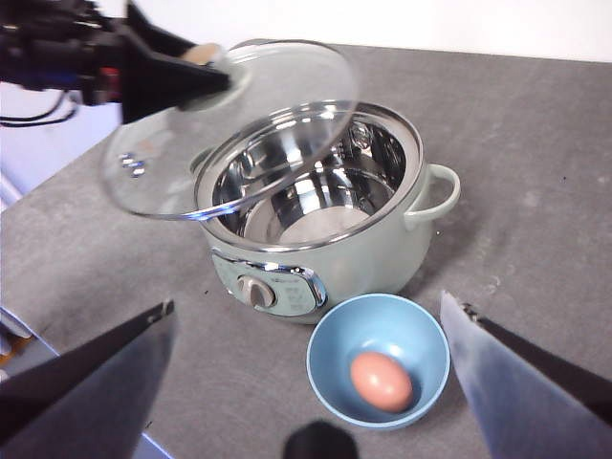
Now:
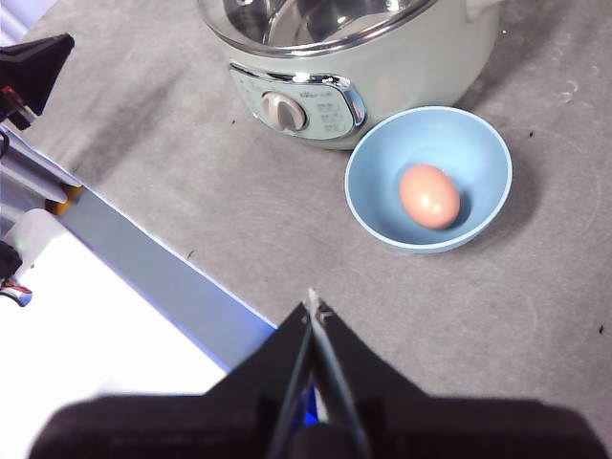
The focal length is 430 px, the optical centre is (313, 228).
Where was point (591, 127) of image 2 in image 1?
[513, 316]
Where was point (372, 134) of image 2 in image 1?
[331, 314]
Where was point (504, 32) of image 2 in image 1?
[438, 233]
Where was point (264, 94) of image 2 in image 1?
[239, 276]
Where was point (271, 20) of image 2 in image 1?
[247, 214]
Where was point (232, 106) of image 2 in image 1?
[207, 278]
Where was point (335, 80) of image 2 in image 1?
[301, 271]
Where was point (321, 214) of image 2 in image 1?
[283, 386]
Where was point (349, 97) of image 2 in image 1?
[312, 283]
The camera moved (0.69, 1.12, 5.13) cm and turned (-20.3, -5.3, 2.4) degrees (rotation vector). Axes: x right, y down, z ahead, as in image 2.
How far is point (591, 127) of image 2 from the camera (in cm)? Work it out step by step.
Match in image 1: (513, 316)
Lens distortion: small
Corrected for the turn = (513, 316) rotated by (20.3, 5.3, -2.4) degrees = (563, 153)
Disparity in x = 563 - 591 = -28 px
Pixels from centre = 563 - 313 = 250 px
Depth = (focal length · move right - pixels from centre · move ahead) / disparity = (430 · 0.69 - 250 · 5.13) / (-28) = (296.7 - 1282.5) / (-28) = -985.8 / (-28) = 35.2 cm
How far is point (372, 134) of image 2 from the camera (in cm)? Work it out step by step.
Match in image 1: (331, 314)
Lens distortion: small
Corrected for the turn = (331, 314) rotated by (20.3, 5.3, -2.4) degrees = (372, 158)
Disparity in y = 158 - 134 = 24 px
Pixels from centre = 158 - 228 = -70 px
Depth = (focal length · move down - pixels from centre · move ahead) / disparity = (430 · 1.12 - (-70) · 5.13) / 24 = (481.6 - (-359.1)) / 24 = 840.7 / 24 = 35.0 cm
